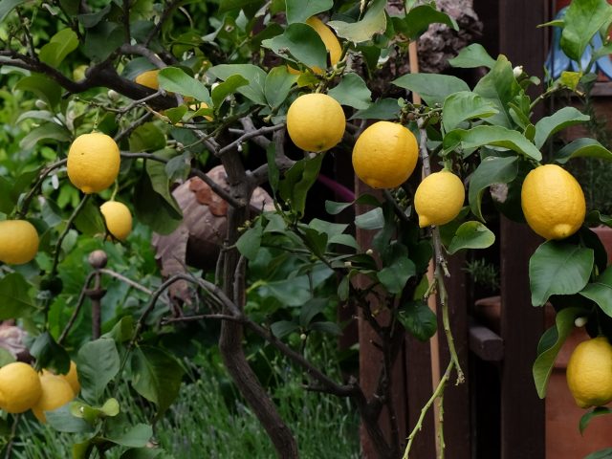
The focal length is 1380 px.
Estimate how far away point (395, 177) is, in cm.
149.9
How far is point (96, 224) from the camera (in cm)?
204.0
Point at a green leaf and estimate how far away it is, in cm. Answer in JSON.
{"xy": [491, 140], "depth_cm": 139.1}
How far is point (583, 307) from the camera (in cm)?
151.0
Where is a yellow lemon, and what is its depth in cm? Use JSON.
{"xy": [553, 202], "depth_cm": 140.7}
